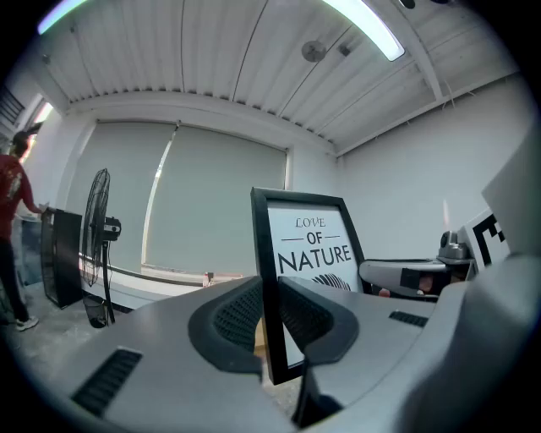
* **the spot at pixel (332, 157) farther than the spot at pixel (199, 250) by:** 0.99 meters
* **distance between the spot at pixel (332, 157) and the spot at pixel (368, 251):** 2.12 meters
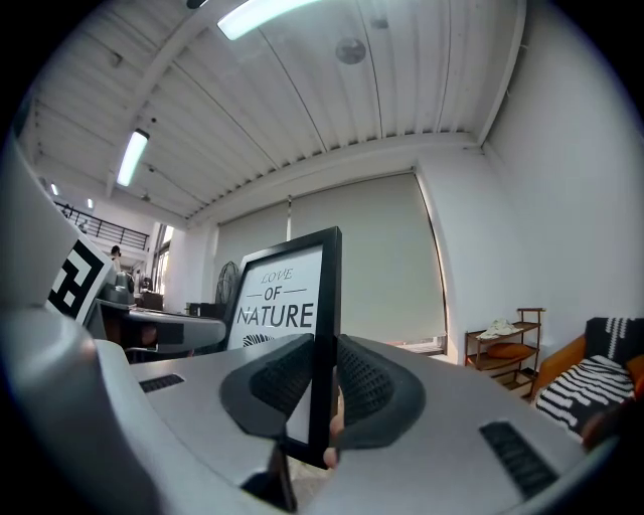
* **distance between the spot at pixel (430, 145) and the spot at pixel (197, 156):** 3.47 meters
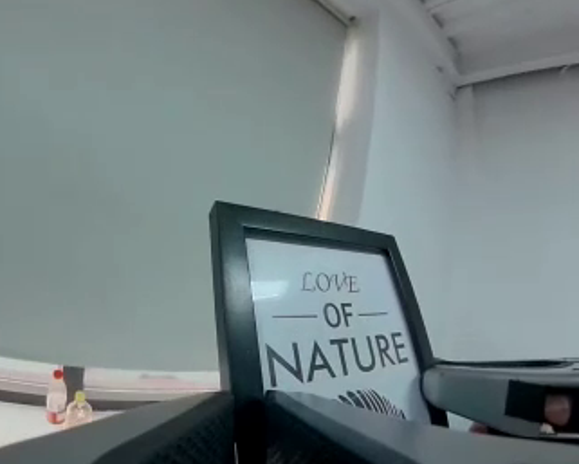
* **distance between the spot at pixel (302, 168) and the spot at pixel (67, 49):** 1.18 meters
